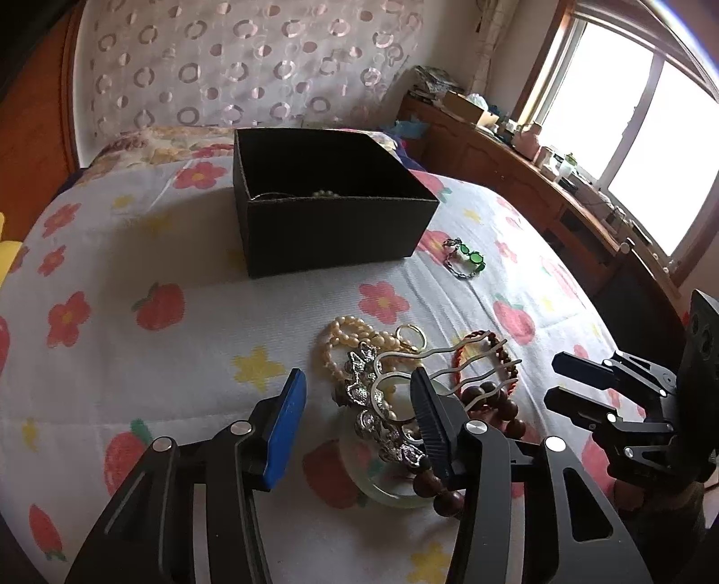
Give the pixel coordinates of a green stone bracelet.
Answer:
[465,260]

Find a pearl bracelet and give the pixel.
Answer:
[342,342]

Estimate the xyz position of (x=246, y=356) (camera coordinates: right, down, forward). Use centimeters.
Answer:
(-5.8, 2.6, 13.4)

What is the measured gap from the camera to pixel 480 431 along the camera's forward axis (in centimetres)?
7.3

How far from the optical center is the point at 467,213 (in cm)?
31.6

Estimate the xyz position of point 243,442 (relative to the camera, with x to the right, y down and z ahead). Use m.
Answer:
(-0.035, 0.041, 0.071)

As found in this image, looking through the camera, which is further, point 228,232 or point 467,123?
point 467,123

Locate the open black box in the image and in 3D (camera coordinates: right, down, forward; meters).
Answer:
(333, 224), at (-0.015, -0.047, 0.157)

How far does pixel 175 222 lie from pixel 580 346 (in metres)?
0.400

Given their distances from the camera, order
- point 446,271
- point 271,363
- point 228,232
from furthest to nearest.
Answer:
point 446,271
point 228,232
point 271,363

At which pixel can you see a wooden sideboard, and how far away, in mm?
(517, 170), 1148 mm

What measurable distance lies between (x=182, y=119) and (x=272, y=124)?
0.669 meters

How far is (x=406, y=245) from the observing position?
0.663 ft

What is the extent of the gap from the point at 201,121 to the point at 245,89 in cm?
37.1

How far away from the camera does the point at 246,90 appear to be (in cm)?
129.6

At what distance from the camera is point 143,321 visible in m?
0.124

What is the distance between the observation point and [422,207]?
0.174m

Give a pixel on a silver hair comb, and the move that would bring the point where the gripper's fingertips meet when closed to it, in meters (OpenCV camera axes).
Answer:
(378, 395), offset (0.009, 0.005, -0.013)

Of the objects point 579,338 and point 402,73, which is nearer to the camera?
point 579,338

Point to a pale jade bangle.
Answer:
[387,485]

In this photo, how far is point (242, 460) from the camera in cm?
6.8

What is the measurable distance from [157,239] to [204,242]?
0.042 meters

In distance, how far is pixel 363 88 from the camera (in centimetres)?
156.2
